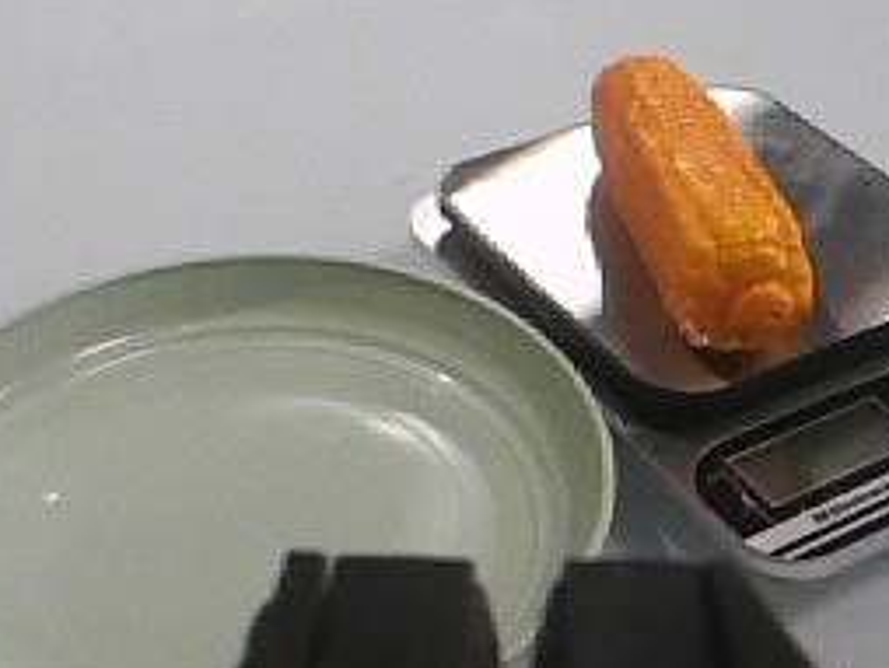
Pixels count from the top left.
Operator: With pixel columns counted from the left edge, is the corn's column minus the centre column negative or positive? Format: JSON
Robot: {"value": "positive"}
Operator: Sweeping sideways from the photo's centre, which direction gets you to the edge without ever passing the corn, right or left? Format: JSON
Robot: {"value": "left"}
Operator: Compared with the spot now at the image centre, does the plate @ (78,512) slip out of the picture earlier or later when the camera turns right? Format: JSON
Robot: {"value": "earlier"}
